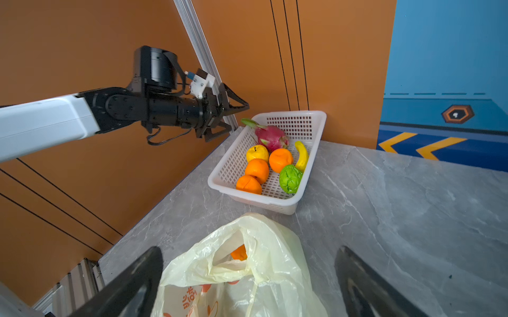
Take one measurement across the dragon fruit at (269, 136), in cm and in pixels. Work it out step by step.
Real span ≈ 18.1 cm
Edges: (243, 118), (286, 148)
Span in the image = sqrt((286 - 243)^2 + (148 - 118)^2) = 52 px
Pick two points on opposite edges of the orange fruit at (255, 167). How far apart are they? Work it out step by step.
Real span ≈ 7.2 cm
Edges: (248, 163), (268, 176)
Span in the image = sqrt((268 - 248)^2 + (176 - 163)^2) = 24 px
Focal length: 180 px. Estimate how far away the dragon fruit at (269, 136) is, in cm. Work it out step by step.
Distance from the camera = focal length * real span / span in the image = 180 * 18.1 / 52 = 62.7 cm
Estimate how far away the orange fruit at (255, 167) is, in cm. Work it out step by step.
Distance from the camera = focal length * real span / span in the image = 180 * 7.2 / 24 = 54.0 cm
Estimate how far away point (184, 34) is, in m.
0.68
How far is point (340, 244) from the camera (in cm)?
37.8
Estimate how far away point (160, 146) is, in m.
0.68
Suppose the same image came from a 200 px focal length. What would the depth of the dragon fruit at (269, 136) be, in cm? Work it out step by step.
Distance from the camera = focal length * real span / span in the image = 200 * 18.1 / 52 = 69.6 cm
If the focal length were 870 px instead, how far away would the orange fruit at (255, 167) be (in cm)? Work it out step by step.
Distance from the camera = focal length * real span / span in the image = 870 * 7.2 / 24 = 261.0 cm
